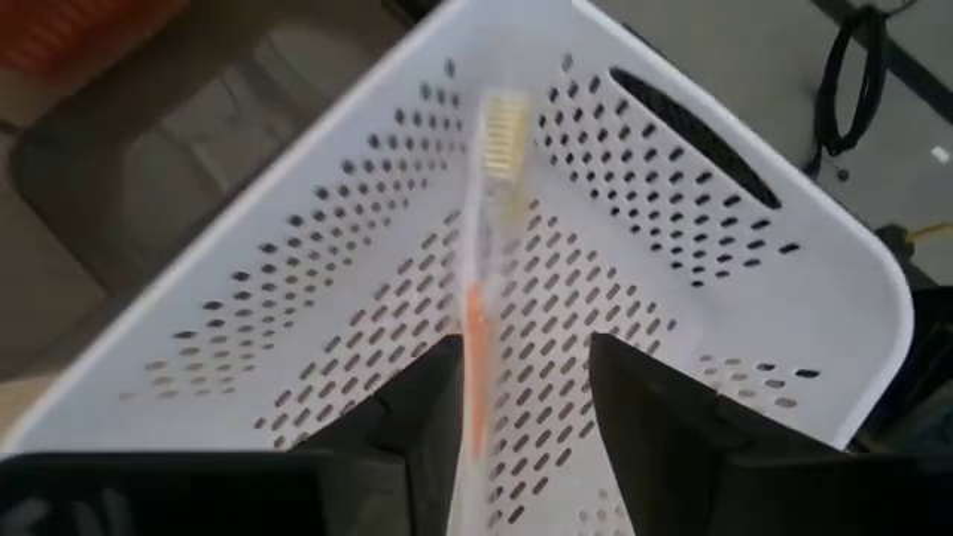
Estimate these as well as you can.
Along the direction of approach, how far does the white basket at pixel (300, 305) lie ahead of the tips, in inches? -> 2.5in
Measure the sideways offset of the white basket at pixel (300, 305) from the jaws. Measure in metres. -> Left: 0.076m
